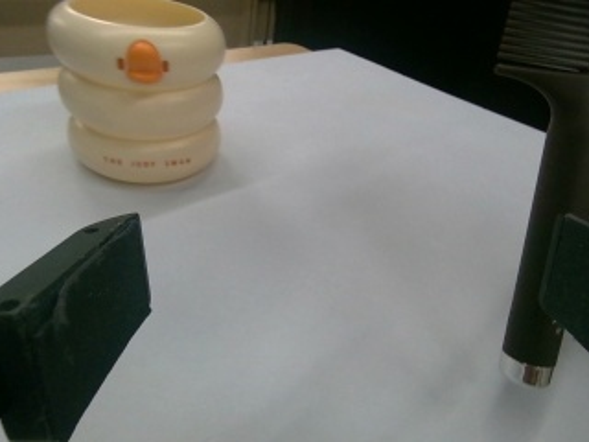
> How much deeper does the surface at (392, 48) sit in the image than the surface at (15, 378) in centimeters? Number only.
77
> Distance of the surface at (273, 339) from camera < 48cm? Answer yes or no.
Yes.
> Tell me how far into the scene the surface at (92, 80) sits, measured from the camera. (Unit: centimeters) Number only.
23
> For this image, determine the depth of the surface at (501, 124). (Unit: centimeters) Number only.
47
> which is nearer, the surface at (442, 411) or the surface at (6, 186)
surface at (442, 411)
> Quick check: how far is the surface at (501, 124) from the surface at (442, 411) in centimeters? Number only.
40
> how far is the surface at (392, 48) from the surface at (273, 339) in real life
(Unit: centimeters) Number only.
79
